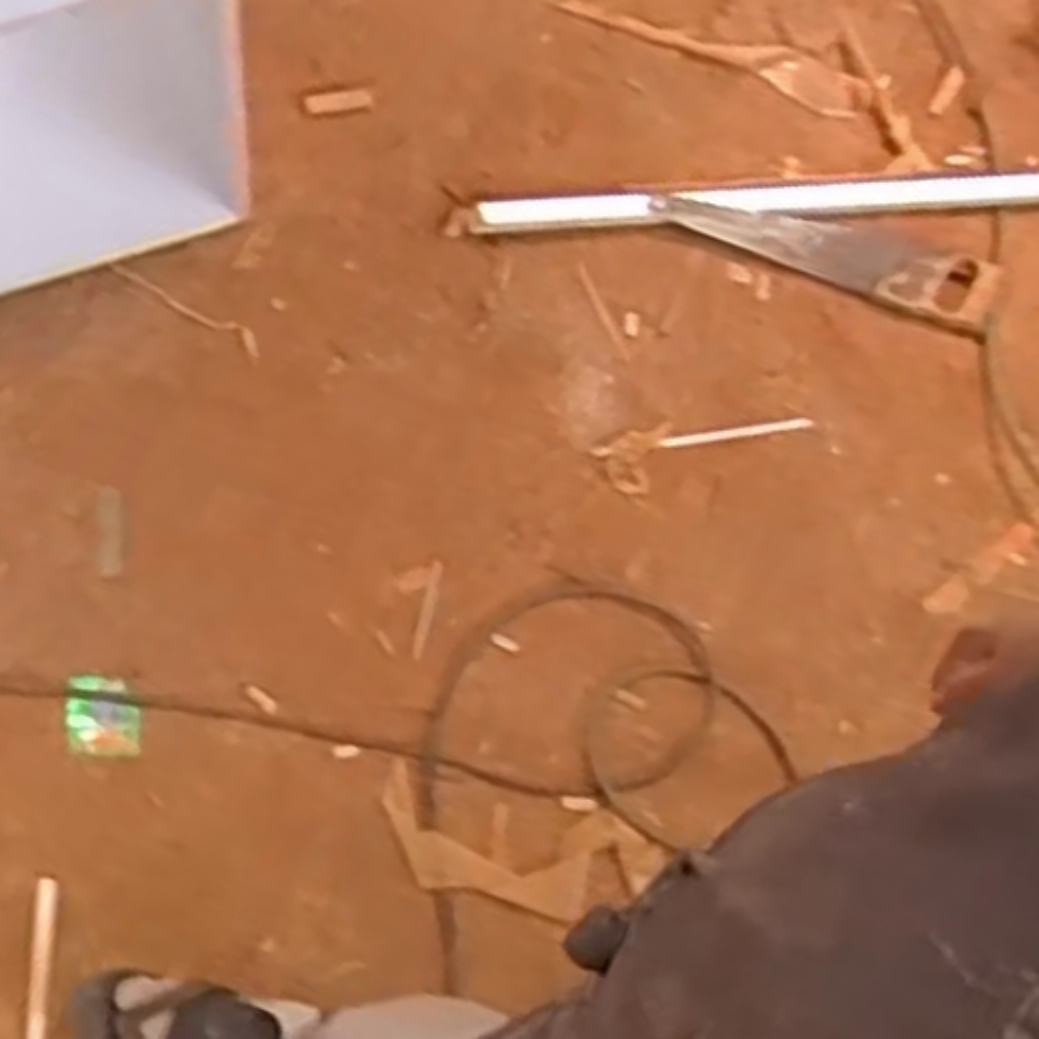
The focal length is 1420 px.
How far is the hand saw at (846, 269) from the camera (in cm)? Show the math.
Endpoints: (651, 196), (990, 302)
Physical span ≈ 41.2 cm
Span in pixels = √((990 - 651)² + (302 - 196)²) = 355 px
Distance = focal length × physical span / span in pixels = 1420 × 41.2 / 355 = 164.8 cm
